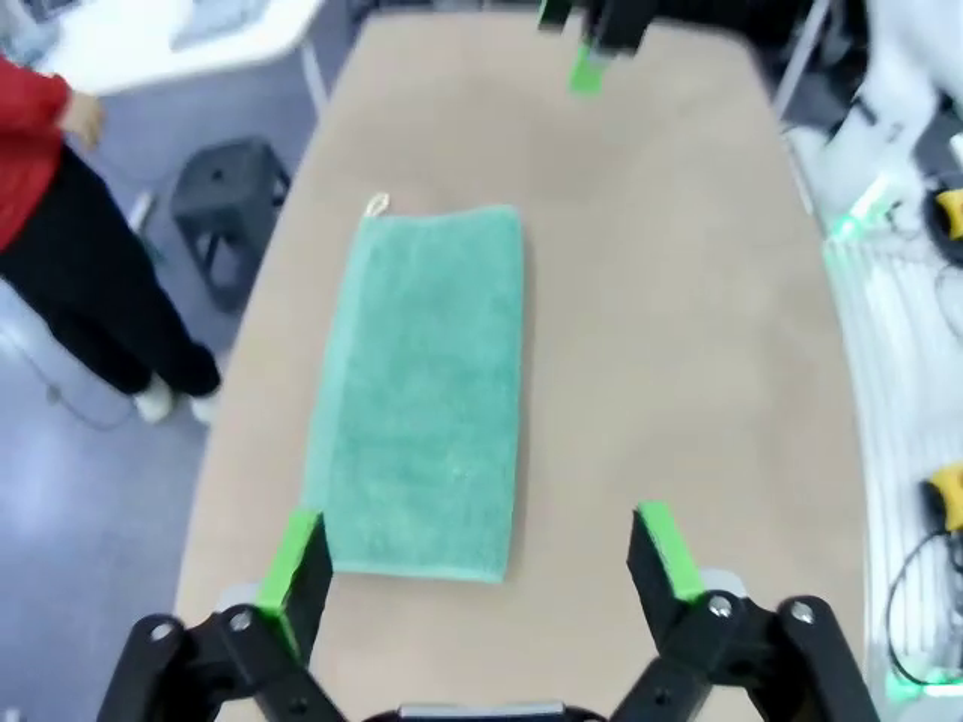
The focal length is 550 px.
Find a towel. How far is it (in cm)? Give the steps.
Location: (423, 391)
Endpoints: (321, 382), (519, 396)
Size in the image = √((519 - 321)² + (396 - 382)²) = 198 px
Actual size ≈ 17.6 cm
Depth = focal length · actual size / size in the image = 550 · 17.6 / 198 = 48.9 cm
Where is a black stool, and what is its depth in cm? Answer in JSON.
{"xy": [233, 197], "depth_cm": 122.0}
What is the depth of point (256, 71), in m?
2.147
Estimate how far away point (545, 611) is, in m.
0.386
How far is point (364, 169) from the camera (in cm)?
58.5
